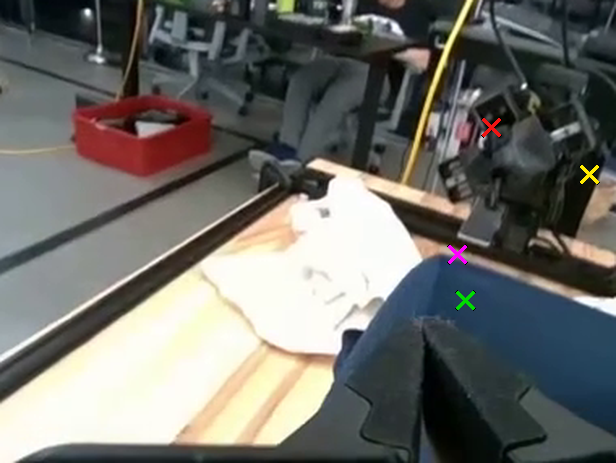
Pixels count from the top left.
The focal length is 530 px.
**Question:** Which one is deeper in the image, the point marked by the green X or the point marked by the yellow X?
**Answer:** The point marked by the yellow X.

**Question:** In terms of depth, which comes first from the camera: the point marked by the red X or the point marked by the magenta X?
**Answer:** The point marked by the red X.

